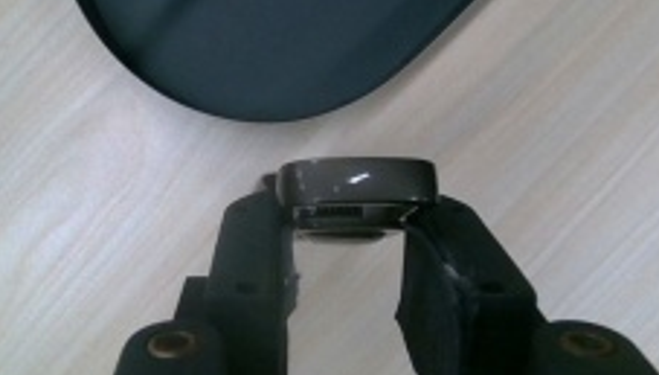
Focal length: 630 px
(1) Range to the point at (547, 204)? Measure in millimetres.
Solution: 273
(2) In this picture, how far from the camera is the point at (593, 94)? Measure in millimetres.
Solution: 271
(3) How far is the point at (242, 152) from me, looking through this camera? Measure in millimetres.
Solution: 261
